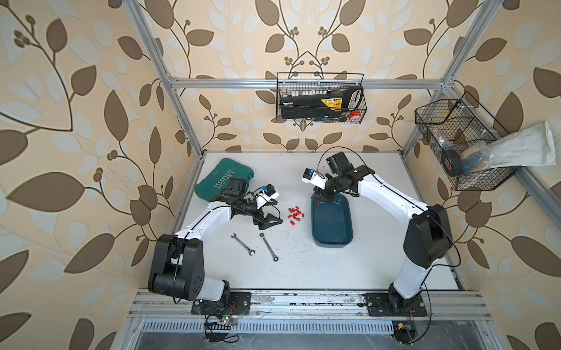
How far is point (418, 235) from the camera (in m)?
0.465
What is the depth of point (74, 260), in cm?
55.0
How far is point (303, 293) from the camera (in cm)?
78.5
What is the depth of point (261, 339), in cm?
69.4
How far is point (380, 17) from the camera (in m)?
0.766
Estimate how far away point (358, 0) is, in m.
0.727
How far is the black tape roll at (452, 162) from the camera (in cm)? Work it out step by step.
Opposite edges: (446, 150), (458, 174)
Real size: about 8.5 cm
Size in pixels = sqrt((458 - 446)^2 + (174 - 150)^2) = 27 px
Focal length: about 220 px
Distance = focal length * real size / size in pixels = 220 * 8.5 / 27 = 69.3 cm
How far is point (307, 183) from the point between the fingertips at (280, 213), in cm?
15.7
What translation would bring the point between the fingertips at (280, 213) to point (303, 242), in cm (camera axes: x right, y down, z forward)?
9.6, 13.8, 7.5
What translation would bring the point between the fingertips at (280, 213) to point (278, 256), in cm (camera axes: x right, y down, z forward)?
-0.8, 18.4, 4.5
